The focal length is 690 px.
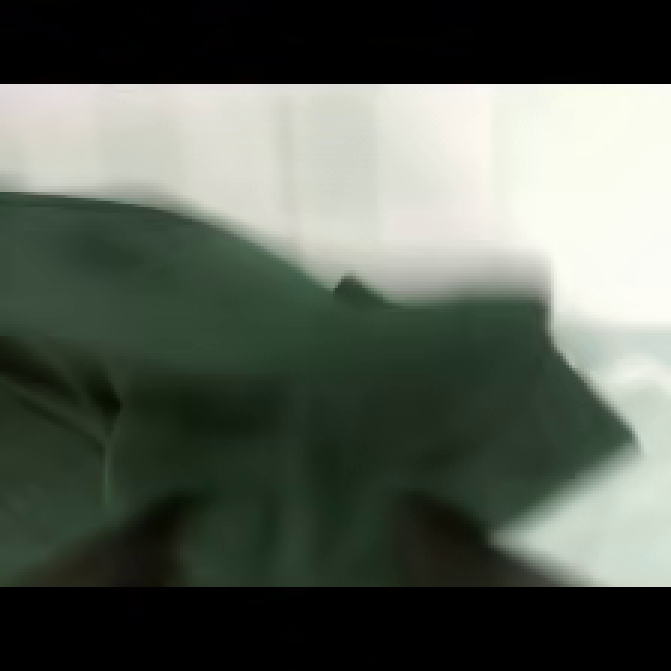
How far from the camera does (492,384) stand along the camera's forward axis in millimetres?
254

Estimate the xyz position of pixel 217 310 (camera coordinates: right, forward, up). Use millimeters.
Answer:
(-30, 281, 26)

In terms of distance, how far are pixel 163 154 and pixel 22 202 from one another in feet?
0.252

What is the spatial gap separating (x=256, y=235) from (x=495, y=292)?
0.336ft

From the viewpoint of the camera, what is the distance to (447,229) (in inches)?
10.30

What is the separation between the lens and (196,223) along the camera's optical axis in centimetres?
29.6

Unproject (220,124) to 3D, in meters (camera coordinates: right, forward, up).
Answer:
(-0.030, 0.286, 0.104)

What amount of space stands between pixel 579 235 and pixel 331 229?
0.094m

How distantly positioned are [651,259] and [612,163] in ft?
0.116

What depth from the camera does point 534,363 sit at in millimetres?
249

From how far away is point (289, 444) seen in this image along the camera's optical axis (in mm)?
281

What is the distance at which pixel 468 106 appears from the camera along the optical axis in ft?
0.812

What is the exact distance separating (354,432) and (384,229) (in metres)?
0.082

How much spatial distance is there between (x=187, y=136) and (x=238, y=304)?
7.8 centimetres

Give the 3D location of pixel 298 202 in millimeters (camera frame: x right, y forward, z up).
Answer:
(3, 282, 70)

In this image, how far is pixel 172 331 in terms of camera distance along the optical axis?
0.286 m

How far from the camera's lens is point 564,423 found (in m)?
0.250

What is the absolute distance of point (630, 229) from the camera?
237 millimetres
